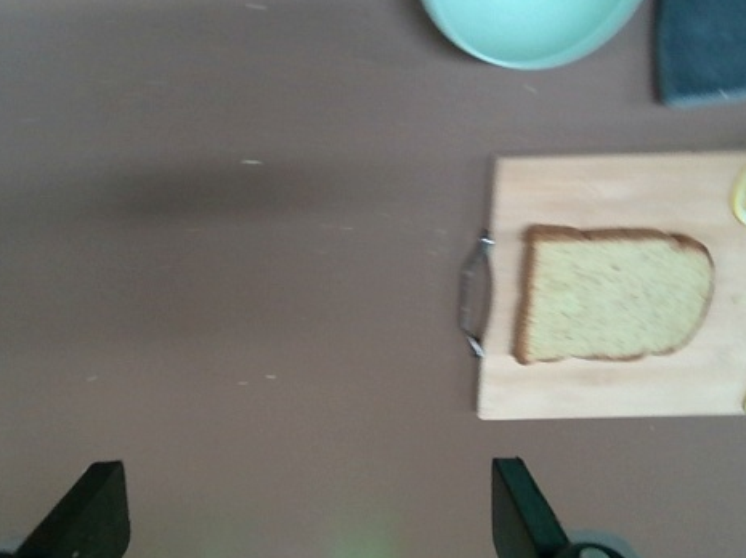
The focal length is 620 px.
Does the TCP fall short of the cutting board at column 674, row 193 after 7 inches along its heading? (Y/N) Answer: Y
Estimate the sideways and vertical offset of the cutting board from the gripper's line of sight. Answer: right: 10.0 inches, up: 2.4 inches
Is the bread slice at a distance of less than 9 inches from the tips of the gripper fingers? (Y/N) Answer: N
